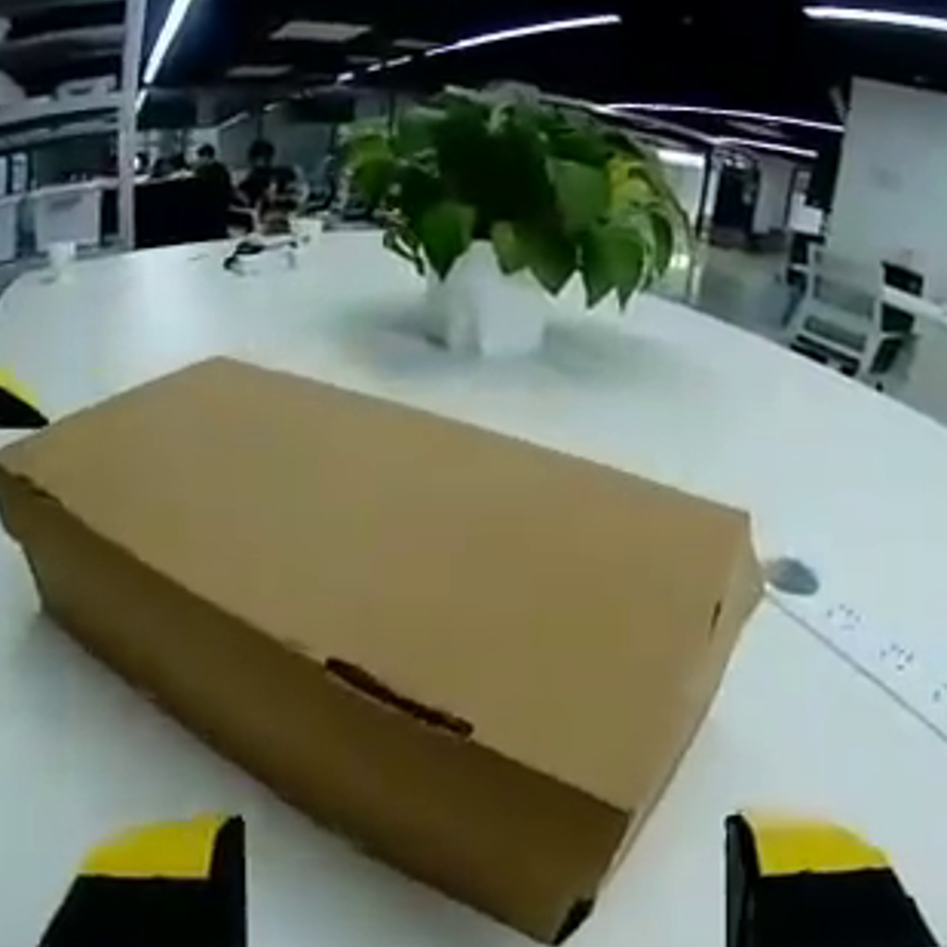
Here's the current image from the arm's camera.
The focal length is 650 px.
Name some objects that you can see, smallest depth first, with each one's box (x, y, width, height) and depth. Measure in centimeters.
green potted plant: [346, 92, 344, 264], 55.6 cm
white storage bin: [31, 181, 70, 70], 170.1 cm
office chair: [782, 251, 98, 120], 274.6 cm

